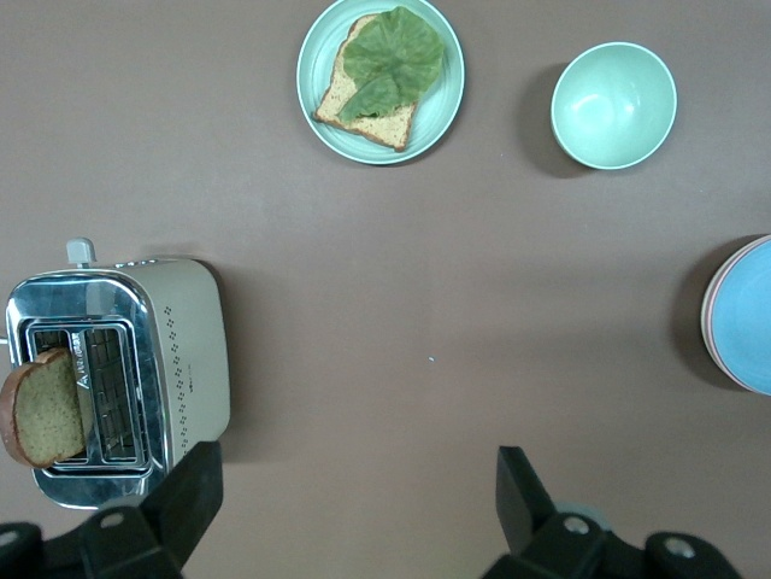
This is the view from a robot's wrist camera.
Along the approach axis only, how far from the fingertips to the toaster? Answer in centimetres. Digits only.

28.3

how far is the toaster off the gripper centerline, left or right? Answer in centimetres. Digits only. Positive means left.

22.9

